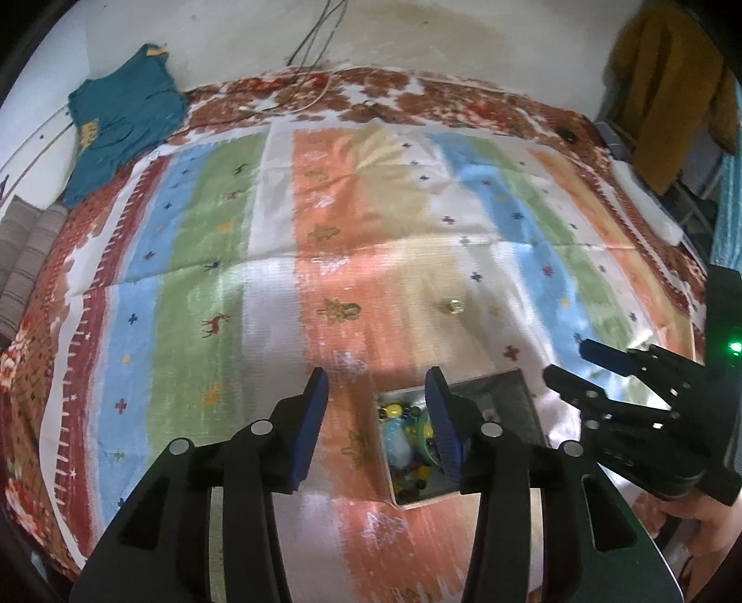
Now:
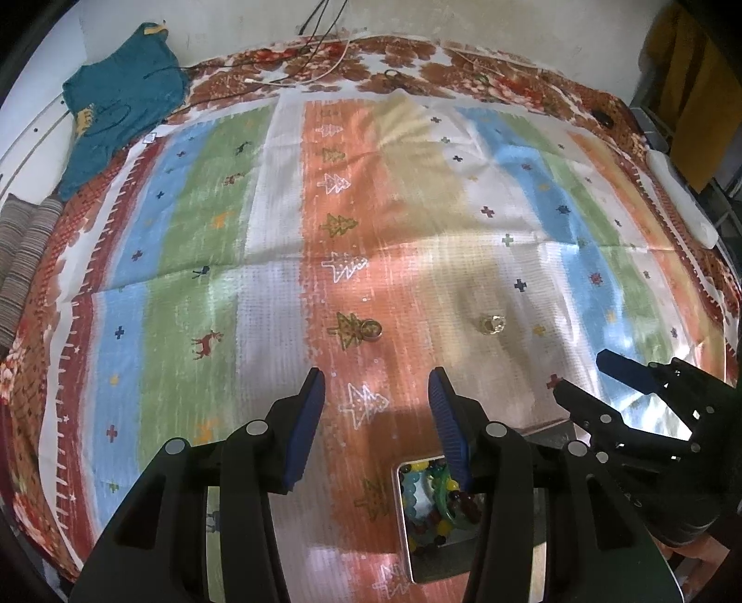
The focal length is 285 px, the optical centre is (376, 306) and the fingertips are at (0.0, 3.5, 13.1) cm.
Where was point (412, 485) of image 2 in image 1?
[391, 434]
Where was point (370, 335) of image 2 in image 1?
[351, 315]
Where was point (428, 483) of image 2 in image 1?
[406, 431]
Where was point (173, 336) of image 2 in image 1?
[184, 319]
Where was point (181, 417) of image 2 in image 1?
[189, 386]
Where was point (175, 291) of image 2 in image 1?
[187, 282]
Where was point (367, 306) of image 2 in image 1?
[349, 293]
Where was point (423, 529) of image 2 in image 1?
[404, 473]
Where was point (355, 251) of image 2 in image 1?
[338, 251]
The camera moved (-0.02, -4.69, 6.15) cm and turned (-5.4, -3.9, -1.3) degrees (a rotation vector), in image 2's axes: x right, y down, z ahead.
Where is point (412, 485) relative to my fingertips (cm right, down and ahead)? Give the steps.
Match in image 1: (391, 434)
Lens distortion: too large to triangulate
Depth by eye ≈ 19.3 cm
Right of the camera ≈ 2.9 cm
Down from the camera ≈ 14.3 cm
Offset = (right, down, depth) - fingertips = (2.9, 14.3, 19.3) - (0.0, 3.5, 13.1) = (2.9, 10.8, 6.2) cm
Would closing now pinch that exact spot? no
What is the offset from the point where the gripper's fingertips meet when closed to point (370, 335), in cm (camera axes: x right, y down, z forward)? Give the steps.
Match in image 1: (351, 315)
Lens distortion: small
Without the rotation = (351, 315) rotated by (5.4, 3.9, 1.3) degrees = (371, 288)
Parallax in y = 288 - 335 = -47 px
Pixels from centre = 288 - 306 = -18 px
Depth = (focal length * move down - pixels from centre * move ahead) / parallax = (285 * (-4.69) - (-18) * 6.15) / (-47) = (-1336.65 - (-110.7)) / (-47) = -1225.95 / (-47) = 26.1 cm
Right of the camera = (x - centre x) * depth / focal length = (370 - 376) * 26.1 / 285 = -0.5 cm
Down from the camera = (y - centre y) * depth / focal length = (335 - 306) * 26.1 / 285 = 2.7 cm
Offset = (right, down, depth) - fingertips = (-0.5, 2.7, 26.1) - (0.0, 3.5, 13.1) = (-0.5, -0.8, 13.0) cm
Would closing now pinch that exact spot? no
